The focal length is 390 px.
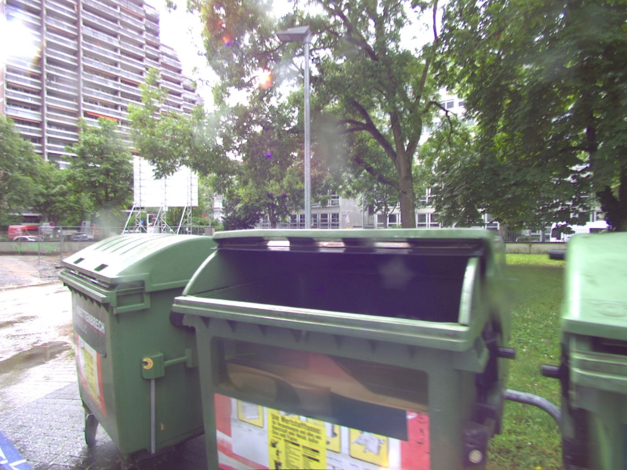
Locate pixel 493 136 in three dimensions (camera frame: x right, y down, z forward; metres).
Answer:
(6.87, -3.66, 15.27)

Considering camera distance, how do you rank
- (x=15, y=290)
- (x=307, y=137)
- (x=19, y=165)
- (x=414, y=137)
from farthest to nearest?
(x=19, y=165)
(x=414, y=137)
(x=15, y=290)
(x=307, y=137)

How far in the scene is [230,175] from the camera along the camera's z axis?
1436 centimetres

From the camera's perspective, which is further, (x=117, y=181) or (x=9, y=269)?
(x=117, y=181)

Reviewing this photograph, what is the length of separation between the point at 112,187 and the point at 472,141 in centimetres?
3040

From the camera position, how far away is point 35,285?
10837 millimetres

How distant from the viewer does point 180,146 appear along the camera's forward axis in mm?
9889

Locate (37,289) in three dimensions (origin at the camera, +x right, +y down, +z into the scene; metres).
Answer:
(-7.43, 1.43, 10.20)

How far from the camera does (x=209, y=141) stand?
10297mm

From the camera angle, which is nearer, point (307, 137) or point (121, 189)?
point (307, 137)

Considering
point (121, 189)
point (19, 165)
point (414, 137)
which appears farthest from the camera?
point (19, 165)

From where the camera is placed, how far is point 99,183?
104ft

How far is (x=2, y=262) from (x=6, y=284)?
41.2ft

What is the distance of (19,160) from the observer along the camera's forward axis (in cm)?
3567

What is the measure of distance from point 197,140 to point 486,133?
12358 mm

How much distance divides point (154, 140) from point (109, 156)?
2856 centimetres

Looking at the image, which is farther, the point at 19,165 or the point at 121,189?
the point at 19,165

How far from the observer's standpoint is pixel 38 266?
1828 cm

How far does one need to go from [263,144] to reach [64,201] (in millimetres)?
51921

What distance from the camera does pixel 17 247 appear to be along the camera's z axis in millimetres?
29958

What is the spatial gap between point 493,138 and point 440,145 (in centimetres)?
338

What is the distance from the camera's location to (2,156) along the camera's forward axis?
35.1 meters

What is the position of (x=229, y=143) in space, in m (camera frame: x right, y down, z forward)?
(-2.05, -2.15, 9.40)
